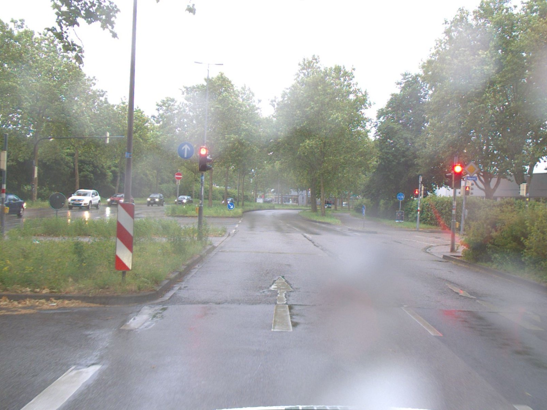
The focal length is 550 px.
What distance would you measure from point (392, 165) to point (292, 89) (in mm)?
12645

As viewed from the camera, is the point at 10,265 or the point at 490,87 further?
the point at 490,87

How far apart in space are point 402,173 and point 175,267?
46.8 m

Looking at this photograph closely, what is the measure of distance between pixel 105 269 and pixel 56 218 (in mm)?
13635

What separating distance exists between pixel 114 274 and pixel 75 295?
3.18 ft

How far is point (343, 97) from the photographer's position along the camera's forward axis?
183 feet

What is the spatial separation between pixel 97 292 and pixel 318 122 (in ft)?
159

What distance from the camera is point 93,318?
27.3 feet

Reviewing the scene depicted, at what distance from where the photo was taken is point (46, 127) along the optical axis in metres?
46.3

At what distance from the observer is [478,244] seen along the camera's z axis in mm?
15636

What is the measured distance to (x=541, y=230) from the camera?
12896mm

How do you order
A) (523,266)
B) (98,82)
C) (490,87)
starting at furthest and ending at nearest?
(98,82), (490,87), (523,266)

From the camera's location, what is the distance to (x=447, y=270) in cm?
1383

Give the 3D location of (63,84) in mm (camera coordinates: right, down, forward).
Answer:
(-17803, -9712, 47599)

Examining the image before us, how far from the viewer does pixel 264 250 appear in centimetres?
1673

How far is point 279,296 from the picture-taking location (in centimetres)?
876

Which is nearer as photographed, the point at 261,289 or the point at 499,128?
the point at 261,289

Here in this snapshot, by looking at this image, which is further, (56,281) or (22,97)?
(22,97)

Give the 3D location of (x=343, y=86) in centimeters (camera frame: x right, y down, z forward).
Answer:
(720, -1163, 5660)

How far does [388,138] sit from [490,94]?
1275 cm

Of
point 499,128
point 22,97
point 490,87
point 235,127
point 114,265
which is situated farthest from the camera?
point 235,127

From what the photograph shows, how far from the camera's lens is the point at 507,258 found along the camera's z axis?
45.8 ft

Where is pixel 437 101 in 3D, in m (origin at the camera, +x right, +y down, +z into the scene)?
(13.67, -8.20, 45.34)
